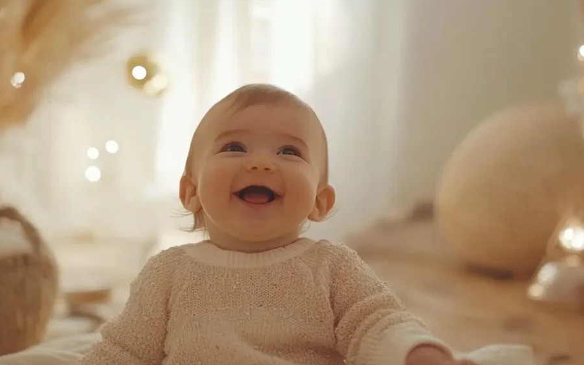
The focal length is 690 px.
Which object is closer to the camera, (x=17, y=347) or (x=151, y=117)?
(x=17, y=347)

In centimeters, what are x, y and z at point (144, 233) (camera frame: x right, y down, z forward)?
(-44, 15, 204)

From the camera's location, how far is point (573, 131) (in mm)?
1847

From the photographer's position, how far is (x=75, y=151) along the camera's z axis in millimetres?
2036

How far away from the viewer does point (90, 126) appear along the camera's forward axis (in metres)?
2.02

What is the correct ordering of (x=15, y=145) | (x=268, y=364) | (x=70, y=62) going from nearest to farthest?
(x=268, y=364) < (x=70, y=62) < (x=15, y=145)

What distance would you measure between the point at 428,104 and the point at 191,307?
6.47ft

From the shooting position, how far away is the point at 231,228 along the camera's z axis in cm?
72

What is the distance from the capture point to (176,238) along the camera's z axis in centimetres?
212

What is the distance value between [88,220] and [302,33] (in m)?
0.86

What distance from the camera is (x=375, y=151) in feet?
7.74

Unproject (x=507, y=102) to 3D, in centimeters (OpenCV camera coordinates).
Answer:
(79, -29, 254)

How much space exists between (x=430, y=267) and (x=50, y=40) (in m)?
1.20

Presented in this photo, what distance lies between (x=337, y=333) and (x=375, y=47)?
5.60 ft

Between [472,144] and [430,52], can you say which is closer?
[472,144]

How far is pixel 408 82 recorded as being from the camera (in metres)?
2.50

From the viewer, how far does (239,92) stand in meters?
0.76

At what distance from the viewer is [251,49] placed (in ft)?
6.87

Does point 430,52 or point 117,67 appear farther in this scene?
point 430,52

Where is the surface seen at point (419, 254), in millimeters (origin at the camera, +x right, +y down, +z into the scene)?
(388, 220, 2101)

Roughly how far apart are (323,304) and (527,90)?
2.05 m

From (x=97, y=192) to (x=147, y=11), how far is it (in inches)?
22.7

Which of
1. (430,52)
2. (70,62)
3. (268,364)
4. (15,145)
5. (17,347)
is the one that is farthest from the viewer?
(430,52)
